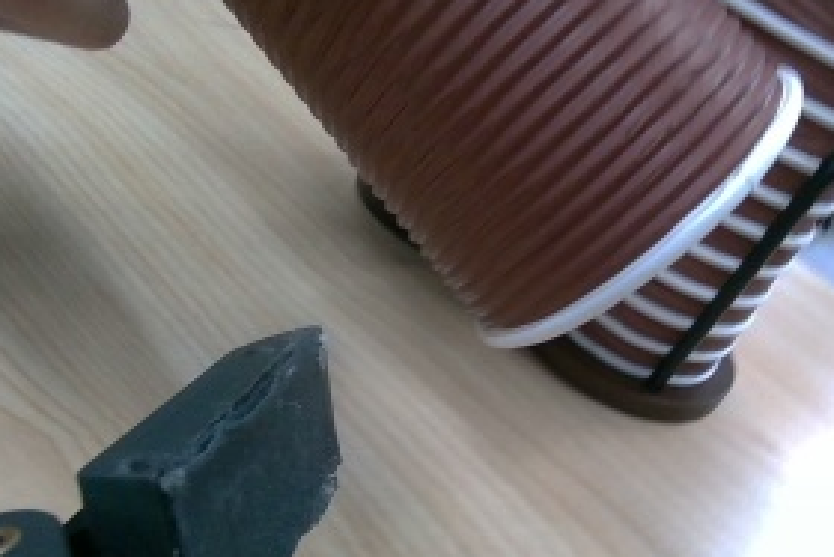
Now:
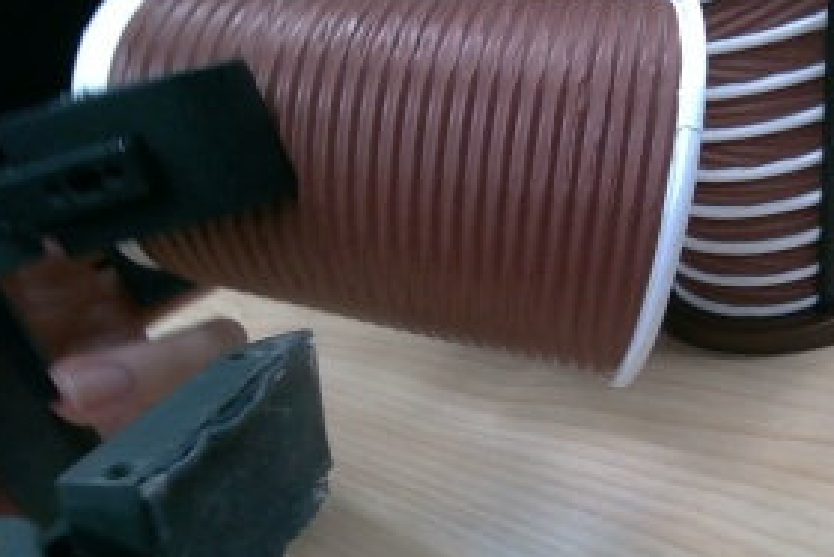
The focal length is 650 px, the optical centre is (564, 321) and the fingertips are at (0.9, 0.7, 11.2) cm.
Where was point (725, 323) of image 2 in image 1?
[570, 347]
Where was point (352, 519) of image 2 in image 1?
[98, 294]
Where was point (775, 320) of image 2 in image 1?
[609, 370]
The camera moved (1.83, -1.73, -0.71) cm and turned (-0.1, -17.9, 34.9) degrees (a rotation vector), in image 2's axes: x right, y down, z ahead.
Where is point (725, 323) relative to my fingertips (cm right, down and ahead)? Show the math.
Same point in image 1: (570, 347)
Lens distortion: small
Corrected for the turn = (570, 347) rotated by (0.1, 17.9, -34.9) degrees = (782, 276)
Parallax in x = 782 - 725 = 57 px
Pixels from centre = 782 - 564 = 218 px
Depth = (focal length · move right - pixels from centre · move ahead) / parallax = (650 · 1.83 - 218 · (-0.71)) / 57 = (1189.5 - (-154.78)) / 57 = 1344.28 / 57 = 23.6 cm
Right of the camera = (x - centre x) · depth / focal length = (725 - 564) · 23.6 / 650 = 5.8 cm
Down from the camera = (y - centre y) · depth / focal length = (323 - 321) · 23.6 / 650 = 0.1 cm
From the fingertips = (right, down, depth) - fingertips = (5.8, 0.1, 23.6) - (0.9, 0.7, 11.2) = (4.9, -0.6, 12.4) cm
Between the fingers? no
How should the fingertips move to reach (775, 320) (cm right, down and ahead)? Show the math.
Same point in image 1: (609, 370)
Lens distortion: small
Corrected for the turn = (609, 370) rotated by (0.1, 17.9, -34.9) degrees = (834, 272)
Parallax in x = 834 - 775 = 59 px
Pixels from centre = 834 - 564 = 270 px
Depth = (focal length · move right - pixels from centre · move ahead) / parallax = (650 · 1.83 - 270 · (-0.71)) / 59 = (1189.5 - (-191.7)) / 59 = 1381.2 / 59 = 23.4 cm
Right of the camera = (x - centre x) · depth / focal length = (775 - 564) · 23.4 / 650 = 7.6 cm
Down from the camera = (y - centre y) · depth / focal length = (320 - 321) · 23.4 / 650 = 0.0 cm
From the fingertips = (right, down, depth) - fingertips = (7.6, 0.0, 23.4) - (0.9, 0.7, 11.2) = (6.7, -0.7, 12.2) cm
Between the fingers? no
